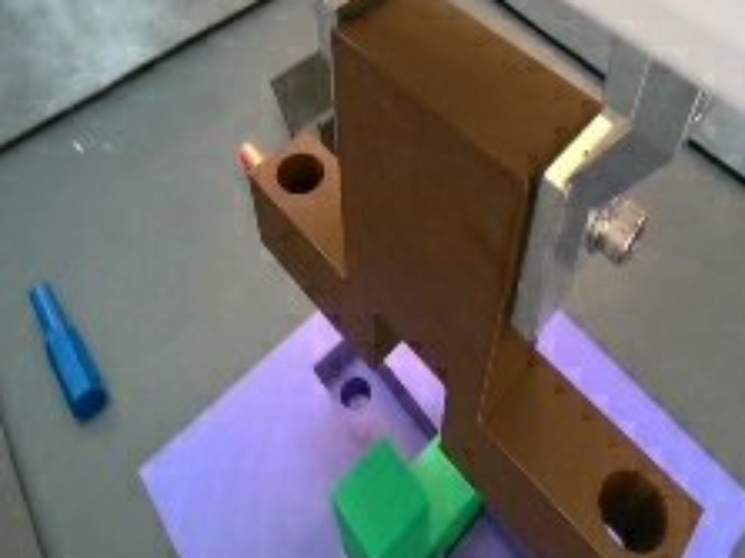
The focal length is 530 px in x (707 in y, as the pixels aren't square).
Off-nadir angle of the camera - 41 degrees
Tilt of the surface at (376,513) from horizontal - 0 degrees
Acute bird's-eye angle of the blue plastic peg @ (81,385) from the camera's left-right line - 51 degrees
